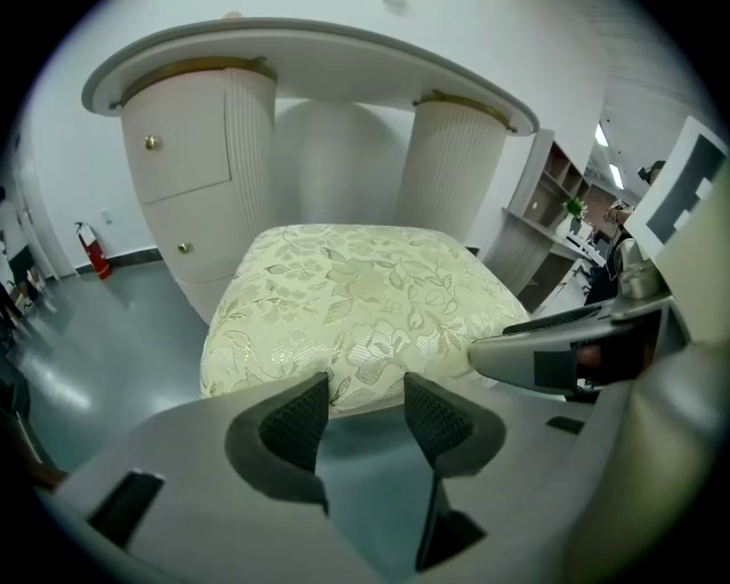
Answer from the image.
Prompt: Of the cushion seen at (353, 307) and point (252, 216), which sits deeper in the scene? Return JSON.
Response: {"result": "point (252, 216)"}

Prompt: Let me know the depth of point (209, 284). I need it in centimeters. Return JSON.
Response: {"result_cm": 40.0}

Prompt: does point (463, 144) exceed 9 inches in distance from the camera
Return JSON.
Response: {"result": true}

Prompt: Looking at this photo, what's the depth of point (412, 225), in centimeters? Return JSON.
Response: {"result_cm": 57.7}

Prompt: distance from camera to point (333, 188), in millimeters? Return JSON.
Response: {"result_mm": 650}

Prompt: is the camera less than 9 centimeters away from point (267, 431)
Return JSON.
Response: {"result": true}

